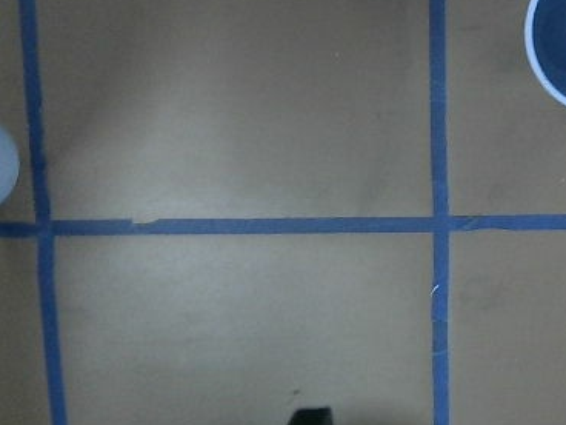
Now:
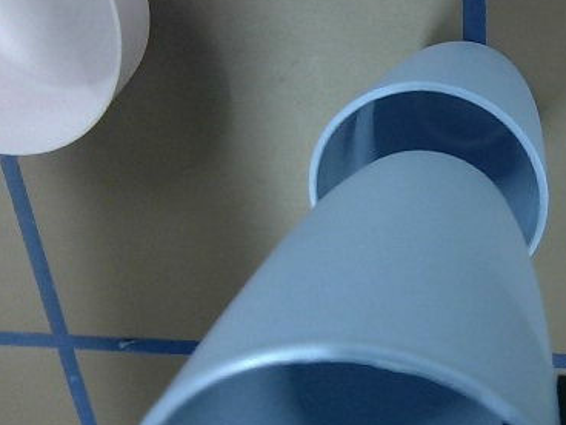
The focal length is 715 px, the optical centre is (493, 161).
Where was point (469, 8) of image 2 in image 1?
[45, 306]
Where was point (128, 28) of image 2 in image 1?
out of view
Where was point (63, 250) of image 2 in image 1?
out of view
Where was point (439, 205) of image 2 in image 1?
out of view
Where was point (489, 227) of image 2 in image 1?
out of view
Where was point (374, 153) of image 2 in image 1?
out of view
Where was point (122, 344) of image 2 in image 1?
out of view
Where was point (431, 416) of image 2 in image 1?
out of view
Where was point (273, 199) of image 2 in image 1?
out of view
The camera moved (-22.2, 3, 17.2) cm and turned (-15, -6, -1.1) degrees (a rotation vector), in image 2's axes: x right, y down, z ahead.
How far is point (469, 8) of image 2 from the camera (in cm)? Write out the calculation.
In image 1: (45, 306)
Lens distortion: small
Corrected for the turn = (45, 306) rotated by (15, 6, 1.1) degrees = (149, 107)
Shift in x = 149 − 469 = -320 px
Pixels from centre = 149 − 493 = -344 px
Depth = (focal length × move right − pixels from centre × move ahead) ÷ shift = (715 × (-22.2) − (-344) × 17.2) ÷ (-320) = (-15873 − (-5916.8)) ÷ (-320) = -9956.2 ÷ (-320) = 31.1 cm
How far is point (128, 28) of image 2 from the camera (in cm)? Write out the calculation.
In image 1: out of view, so can't triangulate
Depth ≈ 28.3 cm
